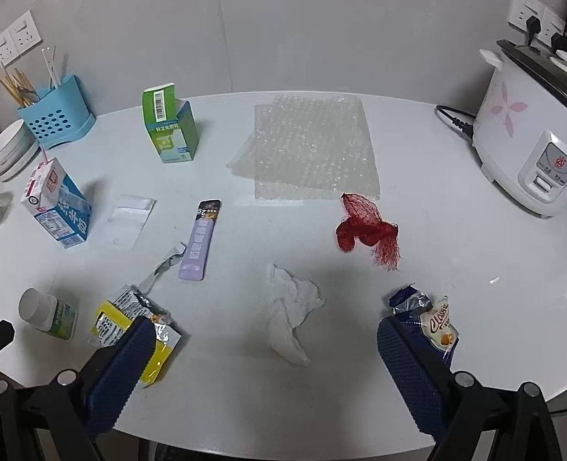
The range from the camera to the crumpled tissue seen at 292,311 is 25.5 centimetres.
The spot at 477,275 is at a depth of 26.6 centimetres.
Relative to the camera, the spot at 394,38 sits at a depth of 36.4 centimetres.
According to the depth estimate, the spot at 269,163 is 36.4 centimetres from the camera.
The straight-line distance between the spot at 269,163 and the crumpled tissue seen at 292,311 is 19.9 centimetres.
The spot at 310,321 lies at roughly 24.9 centimetres from the camera.
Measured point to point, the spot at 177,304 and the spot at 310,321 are 13.3 centimetres apart.
